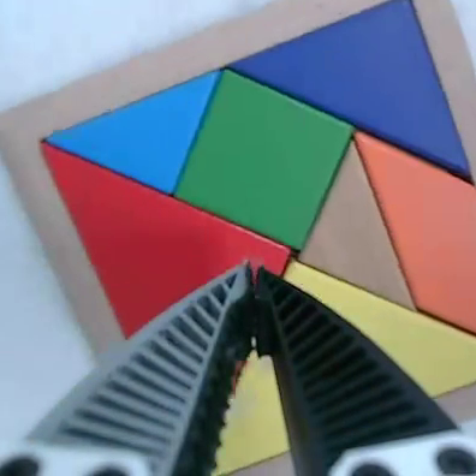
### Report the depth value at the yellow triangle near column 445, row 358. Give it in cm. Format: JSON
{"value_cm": 14.5}

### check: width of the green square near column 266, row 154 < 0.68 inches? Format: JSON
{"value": false}

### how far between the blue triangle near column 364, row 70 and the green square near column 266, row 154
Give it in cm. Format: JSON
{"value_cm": 3.2}

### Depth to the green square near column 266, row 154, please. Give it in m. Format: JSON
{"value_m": 0.135}

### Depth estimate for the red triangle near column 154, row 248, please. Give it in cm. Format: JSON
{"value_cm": 13.8}

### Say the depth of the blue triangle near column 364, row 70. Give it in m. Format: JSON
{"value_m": 0.134}

